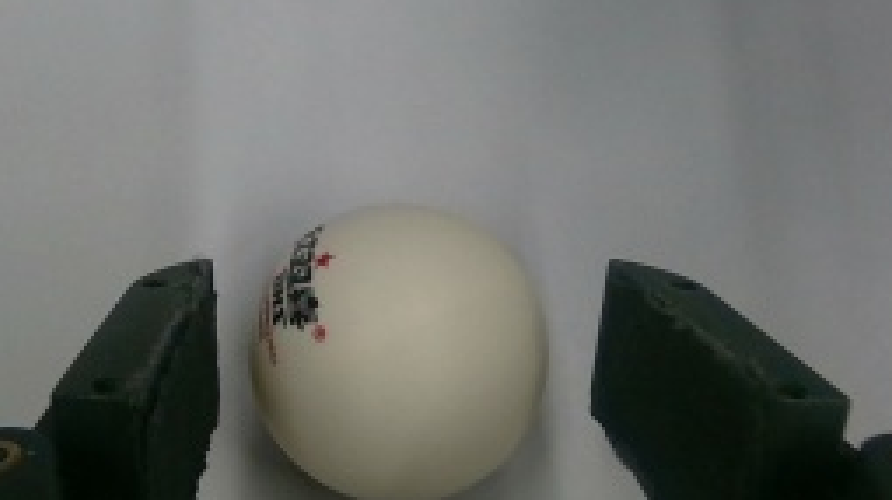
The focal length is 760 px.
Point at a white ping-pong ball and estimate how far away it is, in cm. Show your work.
Pixel: (397, 375)
Opposite edges: (253, 354), (543, 354)
Span in pixels = 543 − 253 = 290 px
Real span ≈ 3.8 cm
Depth = focal length × real span ÷ span in pixels = 760 × 3.8 ÷ 290 = 10.0 cm
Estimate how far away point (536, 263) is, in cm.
13.2
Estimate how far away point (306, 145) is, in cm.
13.6
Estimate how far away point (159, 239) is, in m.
0.13
